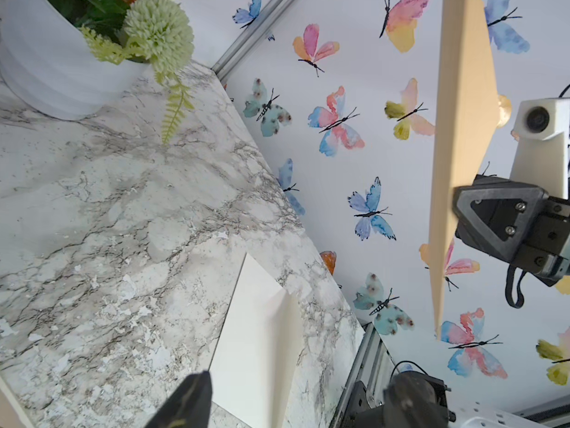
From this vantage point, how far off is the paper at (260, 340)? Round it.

~44 centimetres

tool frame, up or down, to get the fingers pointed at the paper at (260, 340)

down

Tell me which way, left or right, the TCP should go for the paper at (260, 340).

left

